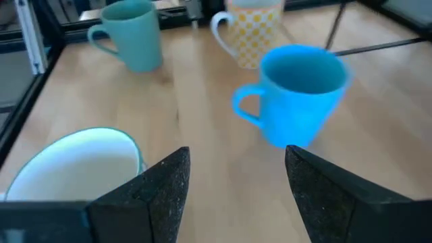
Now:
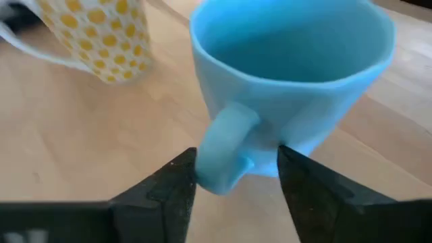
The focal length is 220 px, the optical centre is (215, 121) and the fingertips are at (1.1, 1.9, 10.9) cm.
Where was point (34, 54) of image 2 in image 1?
[219, 40]
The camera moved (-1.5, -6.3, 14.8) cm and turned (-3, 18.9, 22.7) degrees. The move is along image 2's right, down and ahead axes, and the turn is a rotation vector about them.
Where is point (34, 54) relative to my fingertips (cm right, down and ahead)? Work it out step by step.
In image 1: (219, 40)
Lens distortion: small
Without the rotation = (219, 40) rotated by (3, -18.9, -22.7) degrees = (107, 41)
Disparity in x = 107 - 34 = 73 px
Pixels from centre = 107 - 215 = -108 px
Depth = (focal length * move right - pixels from centre * move ahead) / disparity = (220 * (-1.5) - (-108) * 14.8) / 73 = (-330 - (-1598.4)) / 73 = 1268.4 / 73 = 17.4 cm
Right of the camera ~ -14.5 cm
Down from the camera ~ -5.4 cm
From the fingertips = (right, down, depth) - fingertips = (-14.5, -5.4, 17.4) - (1.1, 1.9, 10.9) = (-15.6, -7.3, 6.5) cm
If I closed now, would that point be between the fingertips? no
